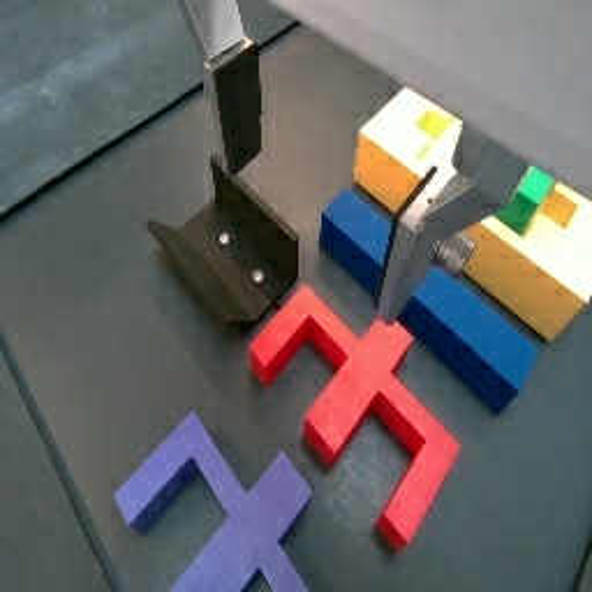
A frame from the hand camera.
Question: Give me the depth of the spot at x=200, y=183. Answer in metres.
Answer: Approximately 0.415m.

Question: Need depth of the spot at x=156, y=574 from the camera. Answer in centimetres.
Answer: I'd say 24.9cm.

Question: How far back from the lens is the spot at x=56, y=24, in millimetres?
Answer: 551mm, roughly.

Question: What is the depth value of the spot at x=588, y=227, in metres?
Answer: The spot at x=588, y=227 sits about 0.317m away.

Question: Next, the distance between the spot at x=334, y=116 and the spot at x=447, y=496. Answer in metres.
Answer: About 0.355m.

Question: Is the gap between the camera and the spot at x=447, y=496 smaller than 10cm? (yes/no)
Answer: No

